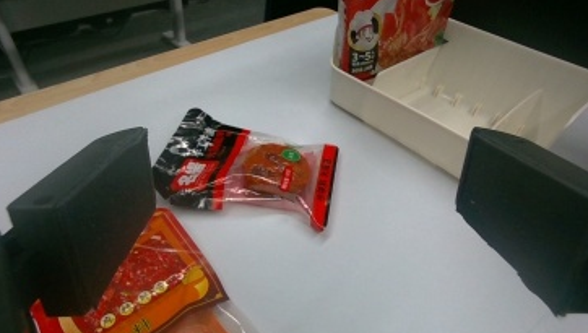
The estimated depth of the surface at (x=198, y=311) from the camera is 21.6 centimeters.
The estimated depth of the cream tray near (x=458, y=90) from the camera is 43.1 centimeters.
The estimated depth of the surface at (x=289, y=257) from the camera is 26.4 centimeters.
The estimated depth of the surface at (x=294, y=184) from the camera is 29.2 centimeters.
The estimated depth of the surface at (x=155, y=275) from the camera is 23.4 centimeters.
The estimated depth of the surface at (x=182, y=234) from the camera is 25.6 centimeters.
